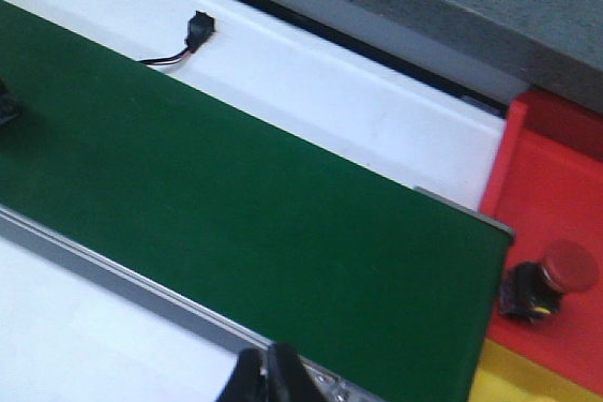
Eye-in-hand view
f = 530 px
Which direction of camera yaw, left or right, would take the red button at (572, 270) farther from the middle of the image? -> Left.
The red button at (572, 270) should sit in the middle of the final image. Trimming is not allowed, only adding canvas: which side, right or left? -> Right.
